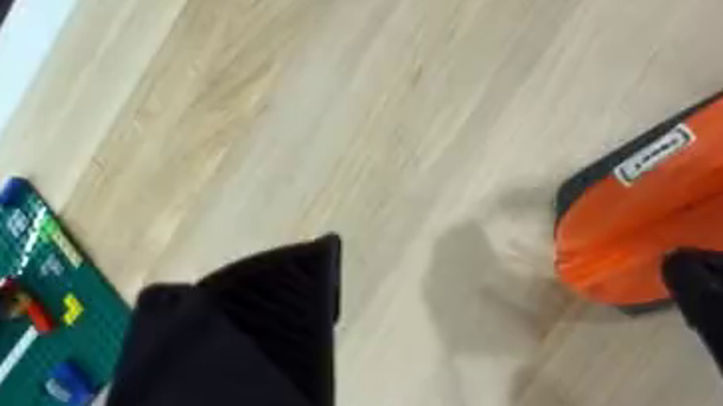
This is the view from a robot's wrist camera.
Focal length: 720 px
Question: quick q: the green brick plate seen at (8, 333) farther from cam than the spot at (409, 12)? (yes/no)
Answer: yes

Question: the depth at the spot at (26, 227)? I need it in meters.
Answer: 0.535 m

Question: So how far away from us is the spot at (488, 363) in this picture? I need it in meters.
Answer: 0.407 m

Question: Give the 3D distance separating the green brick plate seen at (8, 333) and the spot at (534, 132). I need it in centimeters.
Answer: 40.4 cm

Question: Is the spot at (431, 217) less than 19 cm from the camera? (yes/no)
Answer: no

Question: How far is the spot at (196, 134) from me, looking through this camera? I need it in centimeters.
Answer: 49.1 cm

